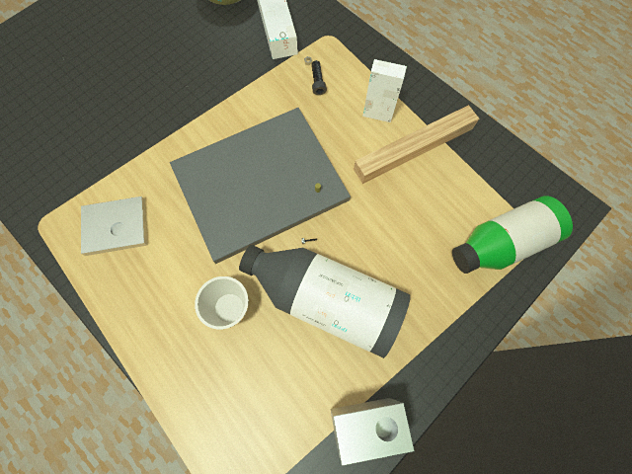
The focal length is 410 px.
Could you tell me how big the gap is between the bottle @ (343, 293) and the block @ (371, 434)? 39 mm
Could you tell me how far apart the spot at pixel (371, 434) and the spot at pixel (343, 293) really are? 120 mm
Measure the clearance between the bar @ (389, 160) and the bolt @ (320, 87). 111 mm
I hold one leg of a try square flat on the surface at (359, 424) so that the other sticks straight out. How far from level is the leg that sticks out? 90 deg
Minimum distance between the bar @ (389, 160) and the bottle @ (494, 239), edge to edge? 113 mm
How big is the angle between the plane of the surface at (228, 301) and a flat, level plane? 0 deg
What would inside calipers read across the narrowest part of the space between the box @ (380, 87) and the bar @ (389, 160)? 35 mm
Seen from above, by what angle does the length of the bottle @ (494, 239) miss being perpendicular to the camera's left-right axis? 65 deg
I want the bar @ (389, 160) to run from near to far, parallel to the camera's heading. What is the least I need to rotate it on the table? 61 deg
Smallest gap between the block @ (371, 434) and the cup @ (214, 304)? 121 mm
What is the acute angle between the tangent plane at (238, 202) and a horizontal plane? 0 deg
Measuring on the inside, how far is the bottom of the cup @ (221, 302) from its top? 37 mm
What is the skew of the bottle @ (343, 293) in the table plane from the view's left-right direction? 25 deg
